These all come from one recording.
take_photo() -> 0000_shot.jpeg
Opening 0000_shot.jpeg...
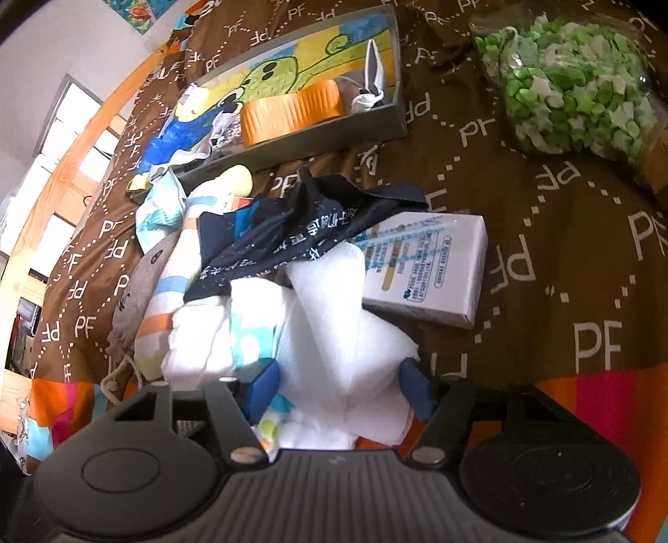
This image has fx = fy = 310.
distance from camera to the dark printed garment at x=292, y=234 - 161 millimeters
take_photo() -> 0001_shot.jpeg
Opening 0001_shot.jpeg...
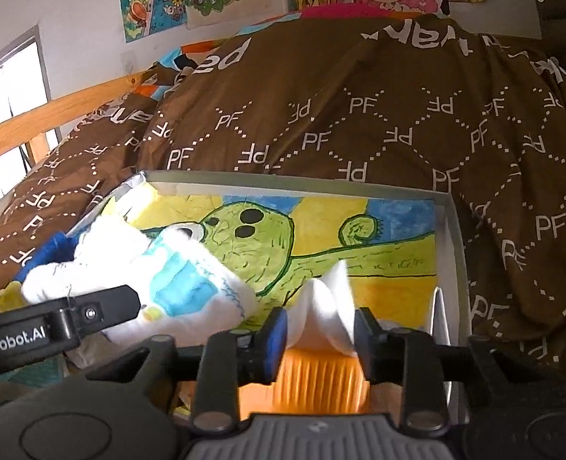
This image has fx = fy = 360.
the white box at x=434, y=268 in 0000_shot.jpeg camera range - 144 millimeters
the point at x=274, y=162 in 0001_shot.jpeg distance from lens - 402 millimeters
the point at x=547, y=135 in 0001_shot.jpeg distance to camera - 308 millimeters
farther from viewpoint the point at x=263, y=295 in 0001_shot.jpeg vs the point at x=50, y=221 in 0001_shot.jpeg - The point at x=50, y=221 in 0001_shot.jpeg
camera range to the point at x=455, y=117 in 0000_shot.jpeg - 204 millimeters
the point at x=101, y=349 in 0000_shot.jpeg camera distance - 269 millimeters
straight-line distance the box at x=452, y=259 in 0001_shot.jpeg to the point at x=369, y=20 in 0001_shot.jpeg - 423 millimeters
